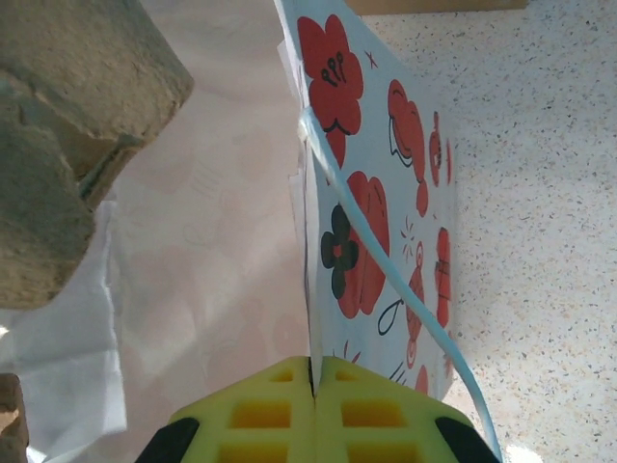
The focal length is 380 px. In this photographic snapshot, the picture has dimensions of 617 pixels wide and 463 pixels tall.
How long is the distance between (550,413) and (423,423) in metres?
0.31

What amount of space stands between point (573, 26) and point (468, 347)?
281 mm

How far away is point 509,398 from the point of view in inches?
12.05

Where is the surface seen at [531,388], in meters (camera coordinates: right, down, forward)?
(0.179, 0.123, 0.301)

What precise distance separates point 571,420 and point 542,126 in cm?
23.5

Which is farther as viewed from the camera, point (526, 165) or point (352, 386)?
point (526, 165)

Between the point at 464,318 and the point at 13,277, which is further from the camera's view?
the point at 464,318

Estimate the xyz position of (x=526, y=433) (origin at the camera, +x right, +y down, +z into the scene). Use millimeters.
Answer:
(174, 159, 300)

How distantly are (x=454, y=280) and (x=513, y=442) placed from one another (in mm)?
137

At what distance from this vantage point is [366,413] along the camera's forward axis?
7.1 cm

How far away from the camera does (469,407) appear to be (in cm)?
31.5

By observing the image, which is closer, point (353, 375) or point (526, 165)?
point (353, 375)

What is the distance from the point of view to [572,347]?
293mm

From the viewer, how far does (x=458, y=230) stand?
1.086 feet

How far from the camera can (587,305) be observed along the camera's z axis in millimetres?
291

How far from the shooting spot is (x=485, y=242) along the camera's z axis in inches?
12.68

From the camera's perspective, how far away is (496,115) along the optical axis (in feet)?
1.07
